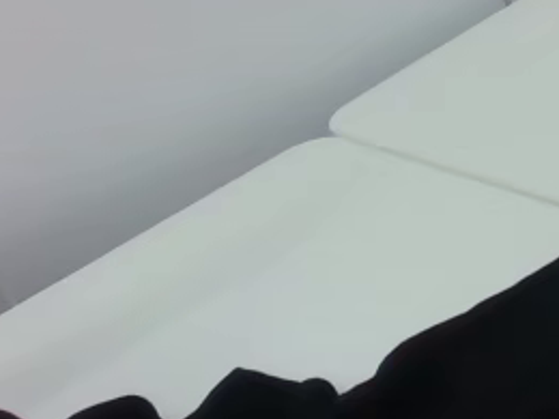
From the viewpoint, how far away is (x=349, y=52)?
86.0 cm

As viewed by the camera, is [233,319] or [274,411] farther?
[233,319]

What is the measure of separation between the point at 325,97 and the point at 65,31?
0.581 ft

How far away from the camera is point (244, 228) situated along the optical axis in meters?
0.731

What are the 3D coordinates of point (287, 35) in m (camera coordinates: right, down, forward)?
(0.005, -0.111, 0.840)

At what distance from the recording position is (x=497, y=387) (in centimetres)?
49.9

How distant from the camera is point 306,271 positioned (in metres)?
0.657

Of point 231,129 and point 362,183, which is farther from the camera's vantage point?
point 231,129

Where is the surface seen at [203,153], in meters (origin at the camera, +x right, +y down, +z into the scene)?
(-0.048, -0.036, 0.840)

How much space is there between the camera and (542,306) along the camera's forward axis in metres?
0.540

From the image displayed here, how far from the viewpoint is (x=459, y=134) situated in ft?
2.404

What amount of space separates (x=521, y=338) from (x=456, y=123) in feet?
0.800

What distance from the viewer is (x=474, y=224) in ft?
2.073

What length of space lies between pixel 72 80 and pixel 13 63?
0.035 meters

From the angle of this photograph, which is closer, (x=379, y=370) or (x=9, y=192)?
(x=379, y=370)

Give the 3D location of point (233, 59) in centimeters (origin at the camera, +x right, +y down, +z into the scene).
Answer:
(-2.9, -9.5, 82.9)

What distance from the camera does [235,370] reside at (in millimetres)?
592

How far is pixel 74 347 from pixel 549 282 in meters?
0.260

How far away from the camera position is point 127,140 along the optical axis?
81.8 cm

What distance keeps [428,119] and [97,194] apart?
21.2cm

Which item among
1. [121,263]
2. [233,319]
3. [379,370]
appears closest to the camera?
[379,370]

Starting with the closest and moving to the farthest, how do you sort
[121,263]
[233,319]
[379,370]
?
[379,370]
[233,319]
[121,263]

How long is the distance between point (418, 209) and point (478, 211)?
3.9 cm
